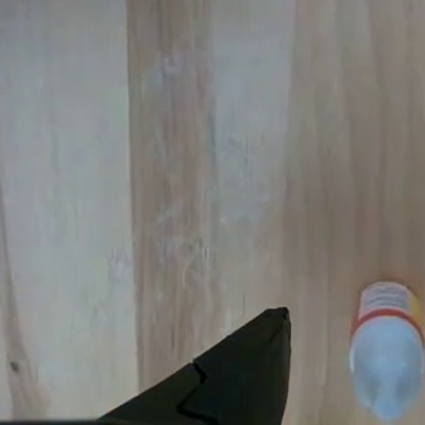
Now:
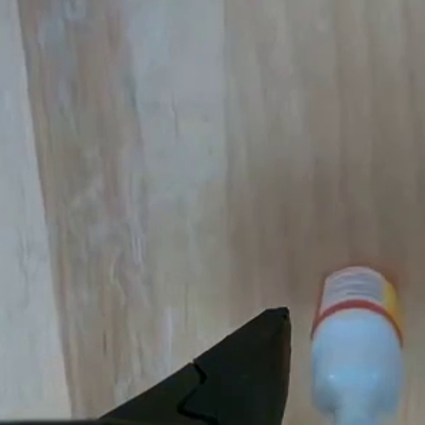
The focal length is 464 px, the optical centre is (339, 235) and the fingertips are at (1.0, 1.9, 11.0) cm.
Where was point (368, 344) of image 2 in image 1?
[397, 342]
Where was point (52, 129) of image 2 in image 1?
[145, 158]
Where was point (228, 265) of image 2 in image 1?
[280, 276]
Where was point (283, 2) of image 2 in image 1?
[338, 61]
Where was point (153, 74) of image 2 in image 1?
[231, 118]
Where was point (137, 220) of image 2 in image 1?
[208, 235]
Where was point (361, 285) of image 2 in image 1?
[392, 297]
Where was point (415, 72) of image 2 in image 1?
out of view
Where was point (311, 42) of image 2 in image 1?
[359, 92]
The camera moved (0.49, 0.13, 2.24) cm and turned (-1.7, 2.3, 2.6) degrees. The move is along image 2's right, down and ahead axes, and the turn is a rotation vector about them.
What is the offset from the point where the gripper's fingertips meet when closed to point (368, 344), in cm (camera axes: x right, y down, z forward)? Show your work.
In image 1: (397, 342)
Lens distortion: small
Corrected for the turn = (397, 342) rotated by (1.7, -2.3, -2.6) degrees = (382, 325)
Disparity in y = 325 - 344 = -19 px
Pixels from centre = 325 - 235 = 90 px
Depth = (focal length * move down - pixels from centre * move ahead) / disparity = (464 * 0.13 - 90 * 2.24) / (-19) = (60.32 - 201.6) / (-19) = -141.28 / (-19) = 7.4 cm
Right of the camera = (x - centre x) * depth / focal length = (368 - 339) * 7.4 / 464 = 0.5 cm
Down from the camera = (y - centre y) * depth / focal length = (344 - 235) * 7.4 / 464 = 1.7 cm
Offset = (right, down, depth) - fingertips = (0.5, 1.7, 7.4) - (1.0, 1.9, 11.0) = (-0.5, -0.2, -3.6) cm
Between the fingers? maybe
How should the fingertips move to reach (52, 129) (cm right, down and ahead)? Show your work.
In image 1: (145, 158)
Lens distortion: small
Corrected for the turn = (145, 158) rotated by (1.7, -2.3, -2.6) degrees = (118, 152)
Disparity in x = 118 - 52 = 66 px
Pixels from centre = 118 - 339 = -221 px
Depth = (focal length * move right - pixels from centre * move ahead) / disparity = (464 * 0.49 - (-221) * 2.24) / 66 = (227.36 - (-495.04)) / 66 = 722.4 / 66 = 10.9 cm
Right of the camera = (x - centre x) * depth / focal length = (52 - 339) * 10.9 / 464 = -6.7 cm
Down from the camera = (y - centre y) * depth / focal length = (129 - 235) * 10.9 / 464 = -2.5 cm
Offset = (right, down, depth) - fingertips = (-6.7, -2.5, 10.9) - (1.0, 1.9, 11.0) = (-7.7, -4.4, -0.1) cm
Between the fingers? no
